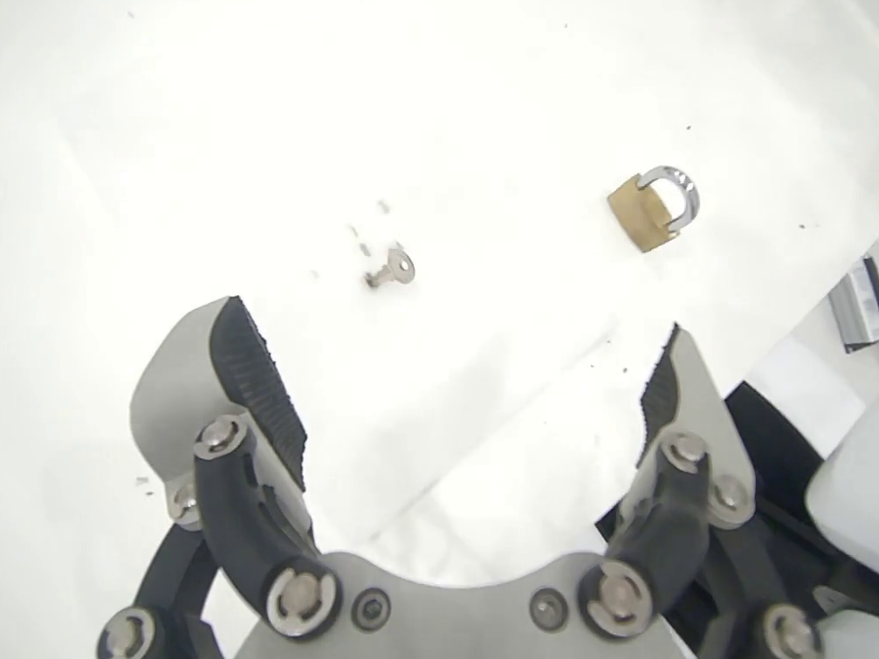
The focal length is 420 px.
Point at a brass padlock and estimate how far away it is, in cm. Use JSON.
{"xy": [638, 207], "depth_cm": 25.4}
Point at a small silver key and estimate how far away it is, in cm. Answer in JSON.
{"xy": [397, 271], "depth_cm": 24.6}
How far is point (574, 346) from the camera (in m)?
0.26
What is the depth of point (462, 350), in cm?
24.7
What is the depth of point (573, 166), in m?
0.28
